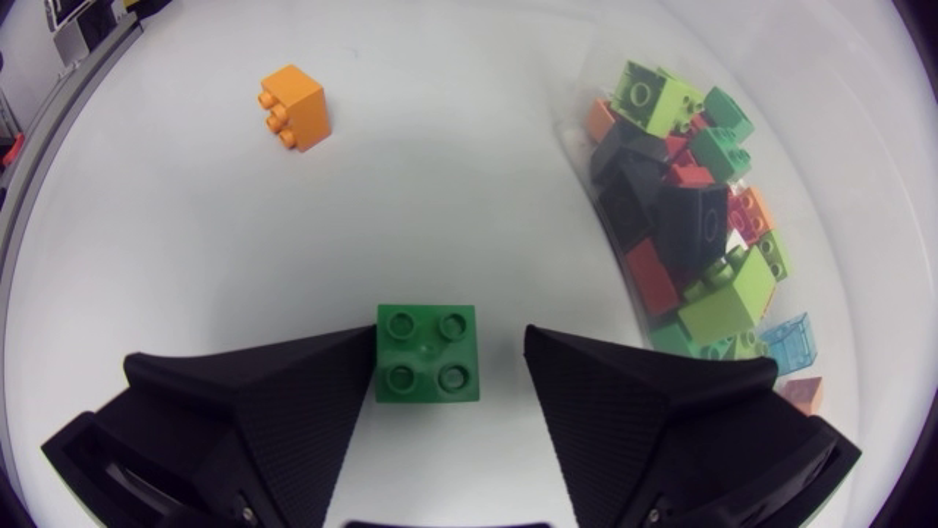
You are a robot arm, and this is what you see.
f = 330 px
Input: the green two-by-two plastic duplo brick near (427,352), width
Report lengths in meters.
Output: ~0.031 meters
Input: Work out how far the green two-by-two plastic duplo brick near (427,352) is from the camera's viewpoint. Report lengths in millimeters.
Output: ~99 millimeters
